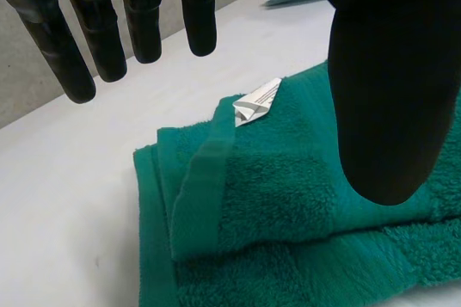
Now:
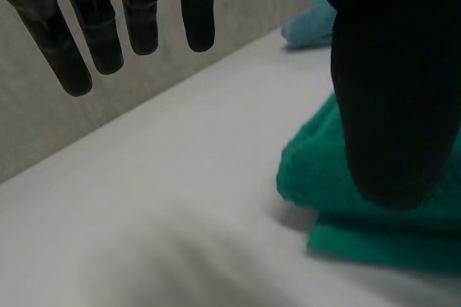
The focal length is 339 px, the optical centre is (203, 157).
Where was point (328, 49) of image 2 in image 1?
[308, 4]
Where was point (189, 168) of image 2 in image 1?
[162, 119]
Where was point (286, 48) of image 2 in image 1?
[267, 4]
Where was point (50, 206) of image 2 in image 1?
[20, 163]
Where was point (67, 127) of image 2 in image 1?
[40, 87]
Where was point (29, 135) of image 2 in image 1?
out of view
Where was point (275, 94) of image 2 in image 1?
[253, 47]
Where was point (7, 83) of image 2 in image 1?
out of view
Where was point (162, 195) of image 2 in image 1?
[134, 146]
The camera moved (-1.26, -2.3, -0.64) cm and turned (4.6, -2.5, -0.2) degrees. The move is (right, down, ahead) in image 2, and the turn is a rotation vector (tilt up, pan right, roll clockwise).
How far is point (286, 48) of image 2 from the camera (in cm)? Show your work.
Match in image 1: (267, 4)
Lens distortion: small
With the camera's turn undone = (267, 4) rotated by (-4.6, 2.5, 0.2) degrees = (281, 35)
Parallax in y = 35 − 48 = -13 px
Pixels from centre = 35 − 157 = -122 px
Depth = (focal length × move down − pixels from centre × move ahead) / parallax = (339 × (-2.3) − (-122) × (-0.64)) / (-13) = (-779.7 − 78.08) / (-13) = -857.78 / (-13) = 66.0 cm
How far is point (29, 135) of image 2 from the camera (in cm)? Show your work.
Match in image 1: out of view, so can't triangulate
Estimated depth ≈ 63.4 cm
